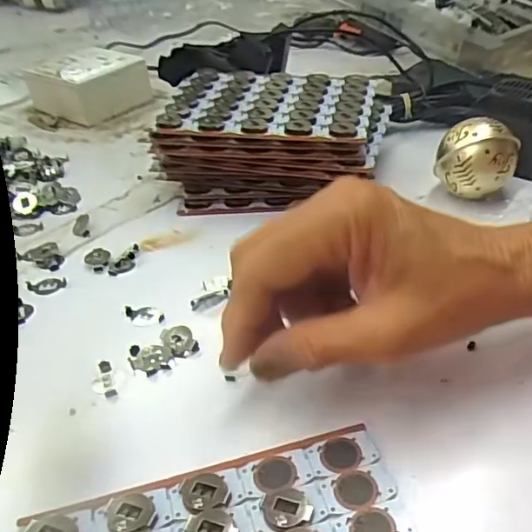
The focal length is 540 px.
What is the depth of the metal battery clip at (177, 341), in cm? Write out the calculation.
Edge pixels: (162, 345), (192, 333)
Actual size ≈ 1.8 cm
Size in pixels = √((192 - 162)² + (345 - 333)²) = 32 px
Distance = focal length × actual size / size in pixels = 540 × 1.8 / 32 = 30.4 cm
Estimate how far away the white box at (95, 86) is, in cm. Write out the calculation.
Edge pixels: (33, 105), (147, 67)
Actual size ≈ 12.0 cm
Size in pixels = √((147 - 33)² + (105 - 67)²) = 120 px
Distance = focal length × actual size / size in pixels = 540 × 12.0 / 120 = 54.0 cm
